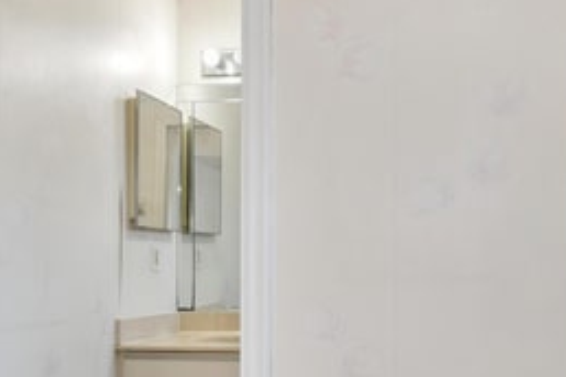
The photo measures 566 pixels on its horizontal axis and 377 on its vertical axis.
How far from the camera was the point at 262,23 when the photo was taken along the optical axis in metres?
1.69

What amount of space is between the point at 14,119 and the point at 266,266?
1187 millimetres

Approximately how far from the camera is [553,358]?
4.99ft

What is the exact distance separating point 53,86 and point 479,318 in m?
1.77

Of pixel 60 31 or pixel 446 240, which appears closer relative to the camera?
pixel 446 240

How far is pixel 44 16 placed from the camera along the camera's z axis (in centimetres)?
262

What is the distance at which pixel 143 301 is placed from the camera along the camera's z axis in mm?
3270

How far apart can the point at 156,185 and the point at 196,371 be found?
2.81ft

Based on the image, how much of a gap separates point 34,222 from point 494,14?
5.56ft

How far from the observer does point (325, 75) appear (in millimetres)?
1665

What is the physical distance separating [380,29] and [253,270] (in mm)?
630

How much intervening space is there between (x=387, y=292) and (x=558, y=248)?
1.30 feet

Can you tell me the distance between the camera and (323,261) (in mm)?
1659

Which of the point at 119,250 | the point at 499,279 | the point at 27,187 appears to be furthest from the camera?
the point at 119,250

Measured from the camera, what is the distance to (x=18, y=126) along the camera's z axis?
2459 mm

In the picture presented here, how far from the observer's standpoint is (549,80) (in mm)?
1541

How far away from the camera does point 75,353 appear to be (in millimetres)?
2759

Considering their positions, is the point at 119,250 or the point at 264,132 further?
the point at 119,250

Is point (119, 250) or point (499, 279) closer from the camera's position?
point (499, 279)

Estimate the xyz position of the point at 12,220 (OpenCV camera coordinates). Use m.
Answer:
(-0.85, 0.10, 2.43)

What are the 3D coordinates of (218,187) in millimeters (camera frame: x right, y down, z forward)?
(-304, -6, 3626)

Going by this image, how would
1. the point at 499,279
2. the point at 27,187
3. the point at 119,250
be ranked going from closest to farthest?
1. the point at 499,279
2. the point at 27,187
3. the point at 119,250

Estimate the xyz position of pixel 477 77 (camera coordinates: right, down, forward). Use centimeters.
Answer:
(44, -25, 158)
